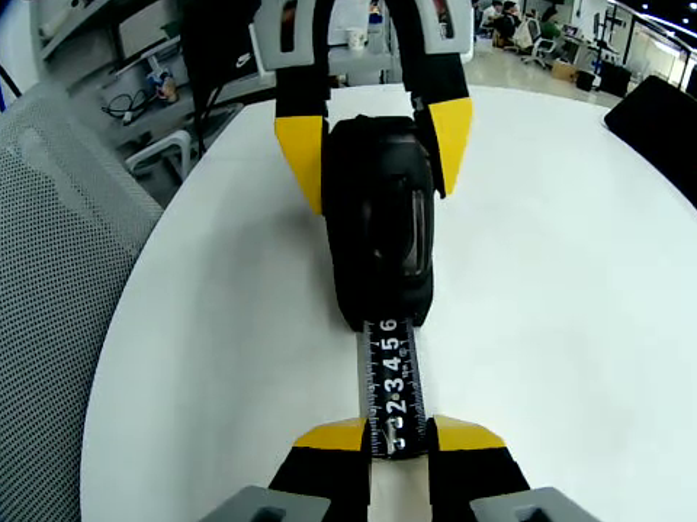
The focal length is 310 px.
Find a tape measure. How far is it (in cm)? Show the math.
Pixel: (394, 379)
Opposite edges: (366, 392), (420, 386)
Size in the image = sqrt((420 - 366)**2 + (392 - 386)**2) = 54 px
Actual size ~ 2.3 cm
Distance = focal length * actual size / size in the image = 310 * 2.3 / 54 = 13.2 cm
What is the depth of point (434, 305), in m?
0.16
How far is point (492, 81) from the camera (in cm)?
267.2
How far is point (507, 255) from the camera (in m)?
0.18
